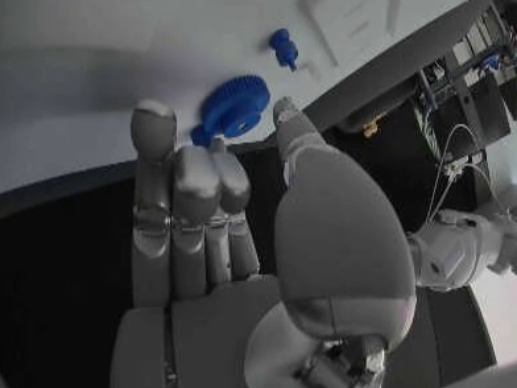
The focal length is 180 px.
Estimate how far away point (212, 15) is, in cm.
6.5
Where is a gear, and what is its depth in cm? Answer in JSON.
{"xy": [234, 106], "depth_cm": 12.8}
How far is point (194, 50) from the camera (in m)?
0.078
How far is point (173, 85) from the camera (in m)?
0.092
